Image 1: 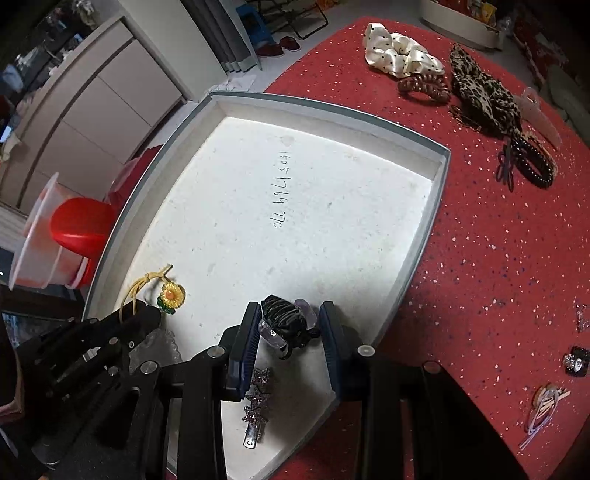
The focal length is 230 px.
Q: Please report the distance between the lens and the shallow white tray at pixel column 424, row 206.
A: Looks like 12.9 cm.
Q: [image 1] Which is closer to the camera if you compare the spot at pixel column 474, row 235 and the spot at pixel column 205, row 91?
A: Should be the spot at pixel column 474, row 235.
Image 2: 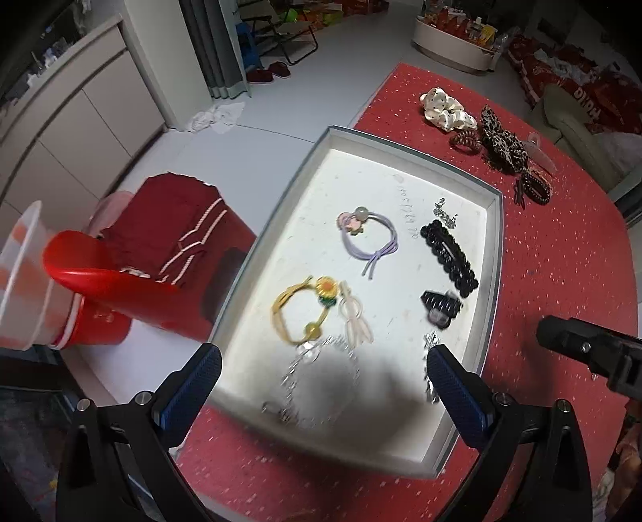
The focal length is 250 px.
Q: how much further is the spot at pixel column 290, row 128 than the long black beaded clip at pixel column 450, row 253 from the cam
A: About 81.7 cm further away.
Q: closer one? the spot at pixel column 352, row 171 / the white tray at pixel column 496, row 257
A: The white tray at pixel column 496, row 257 is closest.
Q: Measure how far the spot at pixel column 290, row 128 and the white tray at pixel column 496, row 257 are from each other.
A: That's roughly 113.0 cm.
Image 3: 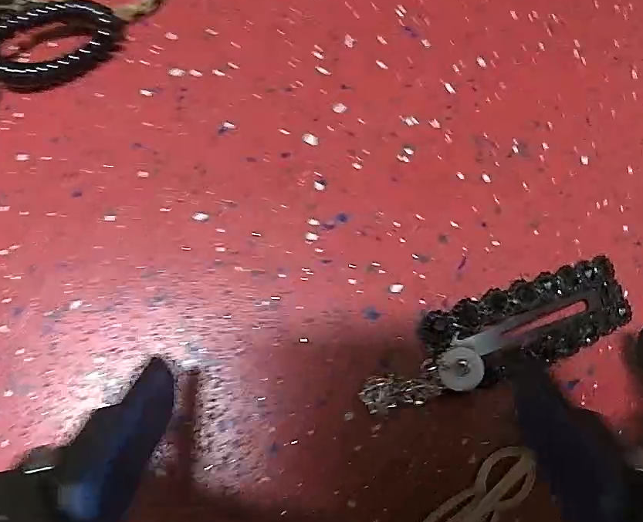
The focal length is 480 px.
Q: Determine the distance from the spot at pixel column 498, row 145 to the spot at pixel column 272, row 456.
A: 13.4 cm
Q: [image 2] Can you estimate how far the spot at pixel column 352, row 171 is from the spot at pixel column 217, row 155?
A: About 100.9 cm.
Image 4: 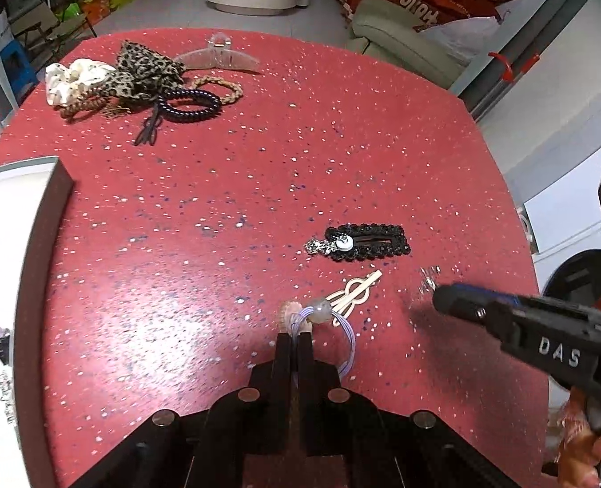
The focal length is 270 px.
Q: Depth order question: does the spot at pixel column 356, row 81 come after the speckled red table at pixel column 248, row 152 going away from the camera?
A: yes
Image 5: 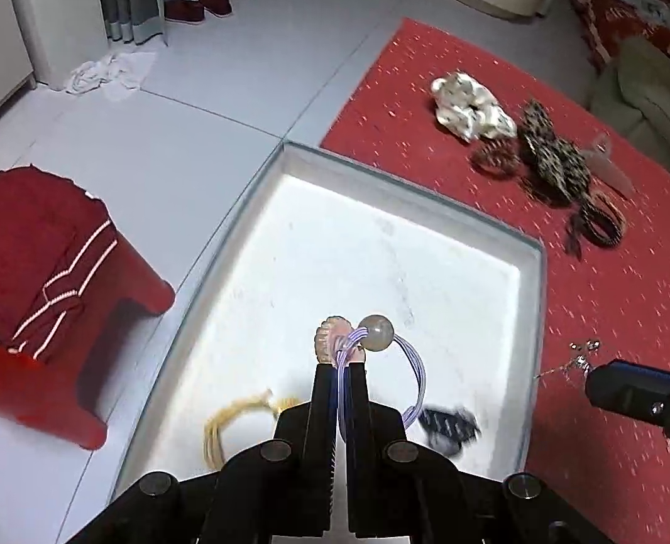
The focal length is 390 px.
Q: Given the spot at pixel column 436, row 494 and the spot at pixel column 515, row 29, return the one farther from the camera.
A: The spot at pixel column 515, row 29 sits farther back.
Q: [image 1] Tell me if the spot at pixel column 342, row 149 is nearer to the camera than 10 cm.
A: no
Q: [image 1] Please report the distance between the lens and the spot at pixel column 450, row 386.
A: 5.1 cm, roughly.
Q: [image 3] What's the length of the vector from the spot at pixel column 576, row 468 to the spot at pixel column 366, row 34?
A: I get 17.3 cm.
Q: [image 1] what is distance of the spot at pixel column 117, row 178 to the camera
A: Somewhere near 99.0 cm.
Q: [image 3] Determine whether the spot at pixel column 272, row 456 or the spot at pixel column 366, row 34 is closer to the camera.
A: Looks like the spot at pixel column 272, row 456.
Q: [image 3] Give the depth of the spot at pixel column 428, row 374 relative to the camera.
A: Looks like 13.7 cm.
